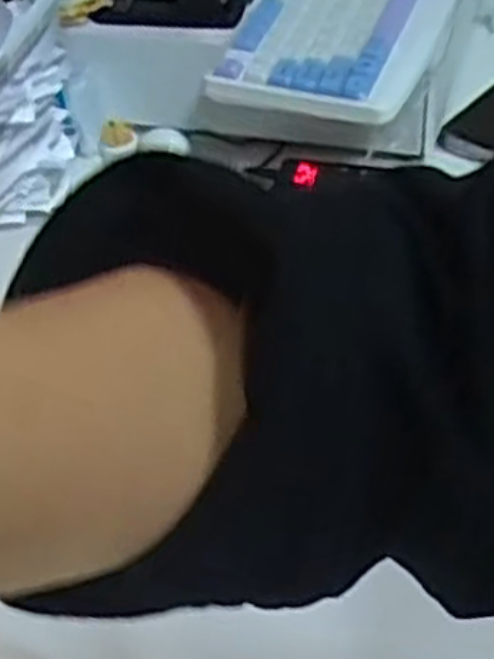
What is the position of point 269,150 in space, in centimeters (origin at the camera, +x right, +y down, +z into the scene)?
(1.9, -15.4, 89.9)

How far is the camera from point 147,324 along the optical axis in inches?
8.12

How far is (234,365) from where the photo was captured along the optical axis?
8.32 inches

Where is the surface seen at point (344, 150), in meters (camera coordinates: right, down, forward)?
(0.082, -0.146, 0.857)

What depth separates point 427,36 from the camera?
0.815 metres

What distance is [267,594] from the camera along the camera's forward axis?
10.55 inches

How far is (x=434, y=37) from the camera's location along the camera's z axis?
82.4cm

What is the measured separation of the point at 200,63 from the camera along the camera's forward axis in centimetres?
84.3

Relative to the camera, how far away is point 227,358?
0.211m

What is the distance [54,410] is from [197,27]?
715 mm

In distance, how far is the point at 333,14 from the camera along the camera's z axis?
2.627ft

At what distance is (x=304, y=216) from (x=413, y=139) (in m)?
0.599

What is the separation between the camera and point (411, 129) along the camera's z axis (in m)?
0.812

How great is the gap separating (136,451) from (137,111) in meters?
0.727

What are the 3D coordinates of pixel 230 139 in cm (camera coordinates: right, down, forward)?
(-1.5, -16.2, 89.2)

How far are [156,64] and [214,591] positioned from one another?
65.7cm
